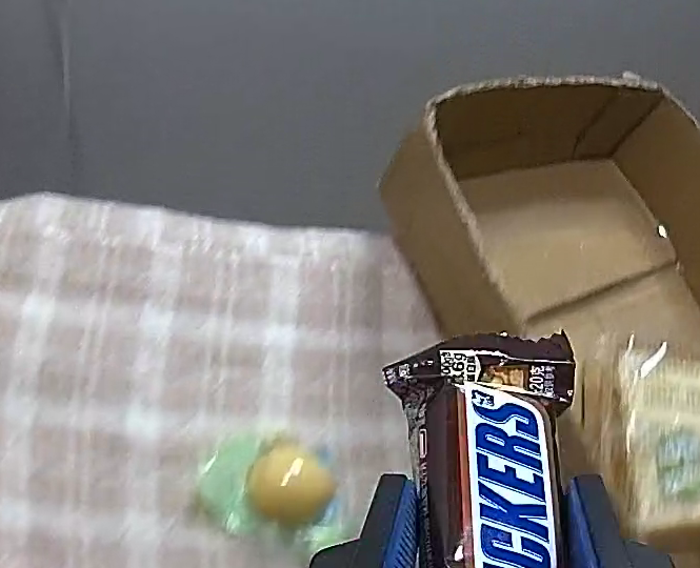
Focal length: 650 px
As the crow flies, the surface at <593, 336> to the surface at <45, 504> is 244 mm.
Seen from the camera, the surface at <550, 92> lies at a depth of 280 mm.
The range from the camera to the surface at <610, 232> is 321 mm.
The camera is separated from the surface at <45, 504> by 197 mm.
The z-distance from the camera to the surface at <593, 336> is 287 mm.
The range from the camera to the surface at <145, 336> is 236 mm.
